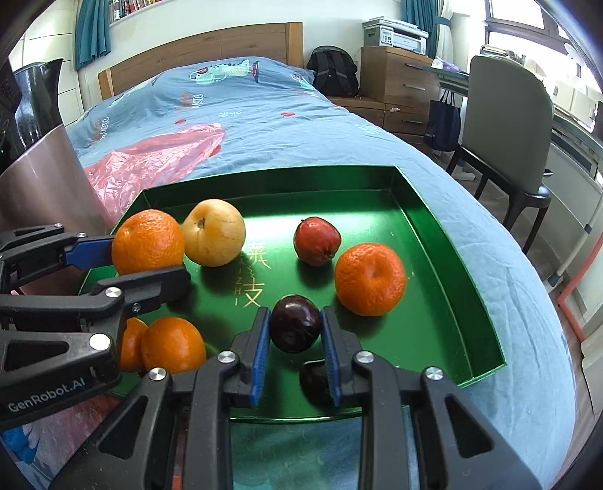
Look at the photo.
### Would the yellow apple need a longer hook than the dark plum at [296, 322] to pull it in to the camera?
yes

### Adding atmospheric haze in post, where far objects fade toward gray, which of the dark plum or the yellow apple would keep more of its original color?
the dark plum

